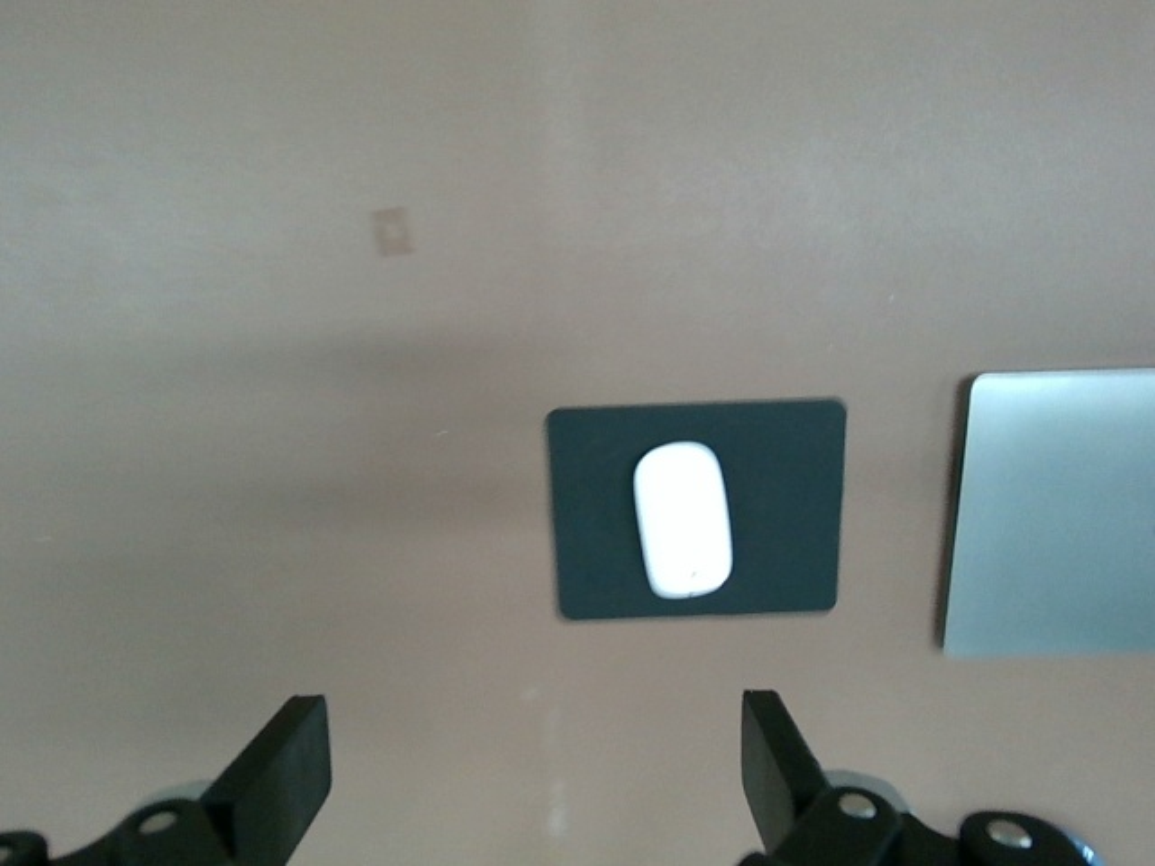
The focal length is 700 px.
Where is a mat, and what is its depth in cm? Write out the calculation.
Pixel: (796, 524)
Edge pixels: (551, 515), (841, 504)
Size in the image = sqrt((841 - 551)^2 + (515 - 504)^2) = 290 px
Physical size ≈ 20.9 cm
Distance from the camera = focal length * physical size / size in the image = 700 * 20.9 / 290 = 50.4 cm
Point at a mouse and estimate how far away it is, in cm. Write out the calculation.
Pixel: (684, 520)
Edge pixels: (672, 442), (694, 596)
Size in the image = sqrt((694 - 672)^2 + (596 - 442)^2) = 156 px
Physical size ≈ 11.5 cm
Distance from the camera = focal length * physical size / size in the image = 700 * 11.5 / 156 = 51.6 cm
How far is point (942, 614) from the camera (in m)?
0.52
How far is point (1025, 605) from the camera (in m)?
0.52
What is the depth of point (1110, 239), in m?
0.45
